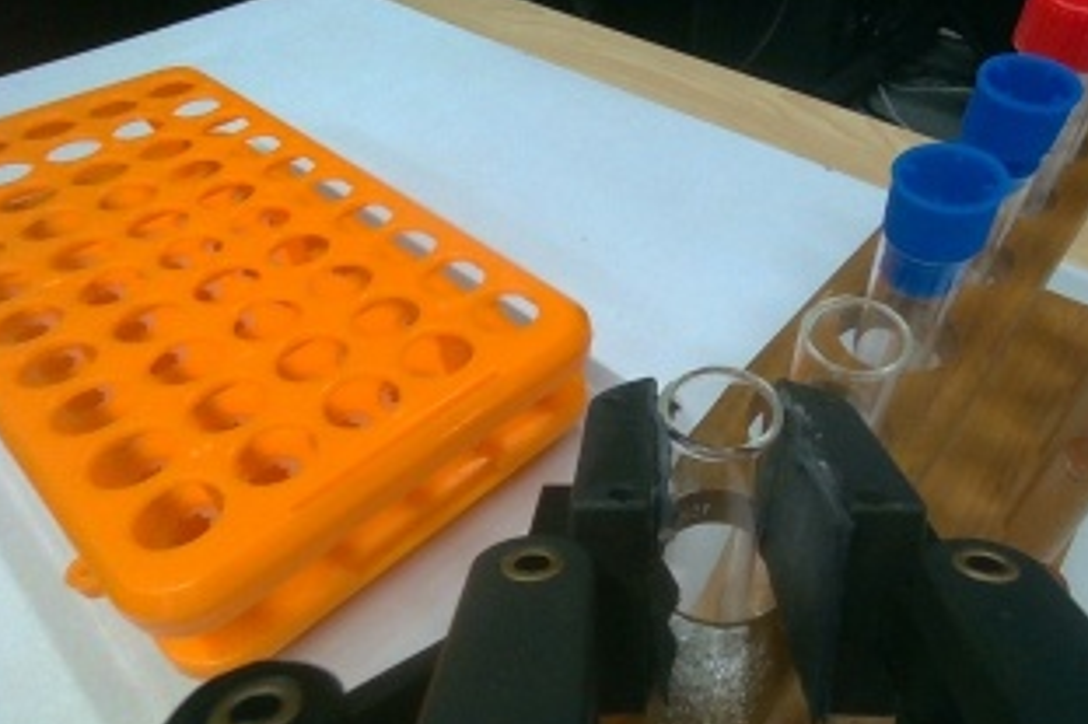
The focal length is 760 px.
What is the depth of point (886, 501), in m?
0.075
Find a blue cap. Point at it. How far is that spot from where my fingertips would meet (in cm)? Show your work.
Where the fingertips would meet: at (698, 466), depth ≈ 11.2 cm
Blue cap: at (1030, 89), depth ≈ 12.4 cm
Ahead = object depth - fingertip depth = 12.4 - 11.2 = 1.2 cm
Right of the fingertips ≈ 5.6 cm
Down from the fingertips ≈ -6.1 cm
Distance = √(ahead² + right² + down²) = √(1.2² + 5.6² + (-6.1)²) = 8.4 cm
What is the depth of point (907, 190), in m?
0.108
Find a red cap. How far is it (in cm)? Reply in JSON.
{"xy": [1086, 43], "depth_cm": 13.3}
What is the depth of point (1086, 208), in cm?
16.8
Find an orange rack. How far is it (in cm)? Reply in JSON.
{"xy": [267, 368], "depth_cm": 18.6}
